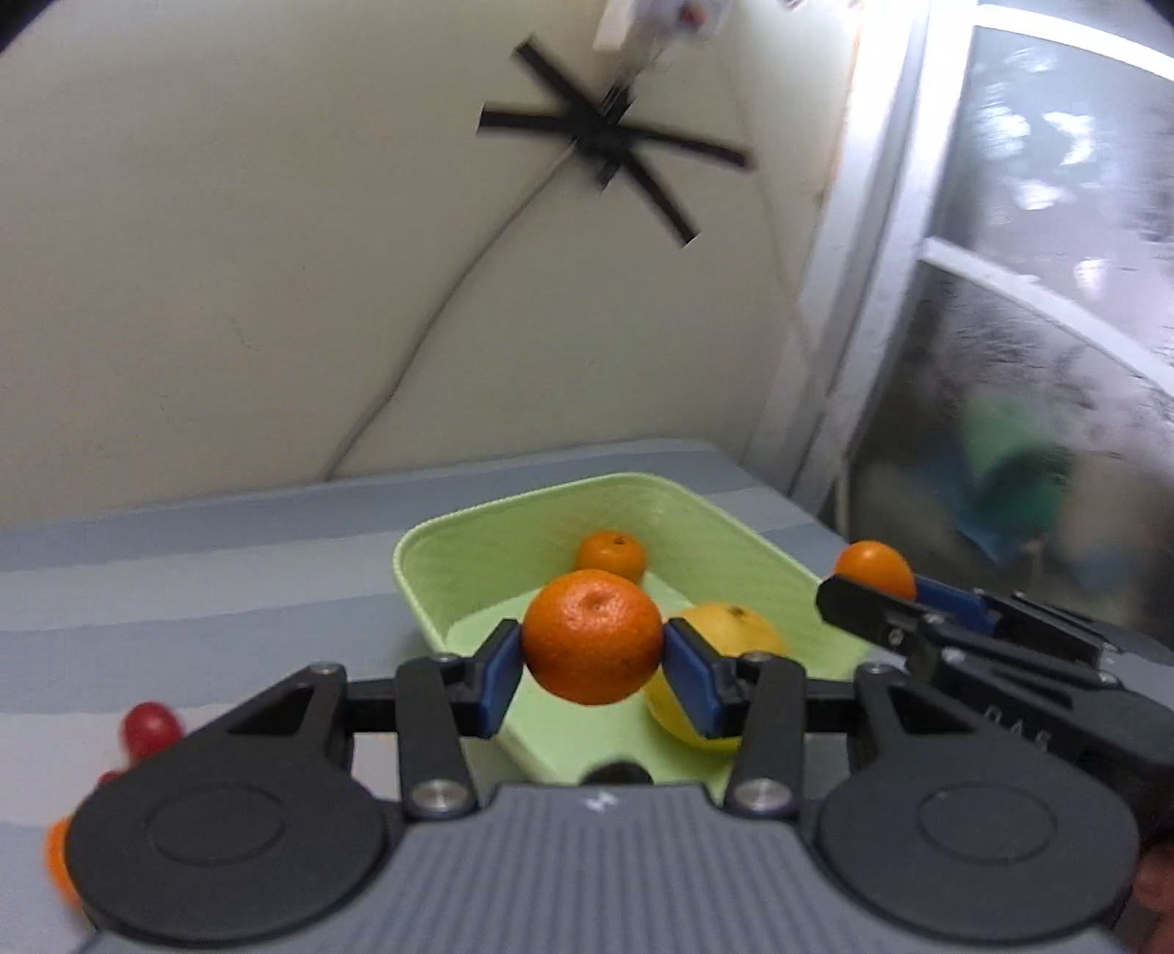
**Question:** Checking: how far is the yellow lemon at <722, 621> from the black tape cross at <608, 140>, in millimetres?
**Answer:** 317 millimetres

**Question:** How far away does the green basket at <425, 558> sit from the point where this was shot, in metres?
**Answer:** 0.241 metres

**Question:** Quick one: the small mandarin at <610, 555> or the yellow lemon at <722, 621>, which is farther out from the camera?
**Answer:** the small mandarin

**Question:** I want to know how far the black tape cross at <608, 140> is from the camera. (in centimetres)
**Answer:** 31.5 centimetres

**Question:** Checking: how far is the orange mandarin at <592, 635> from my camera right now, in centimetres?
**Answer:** 13.1 centimetres

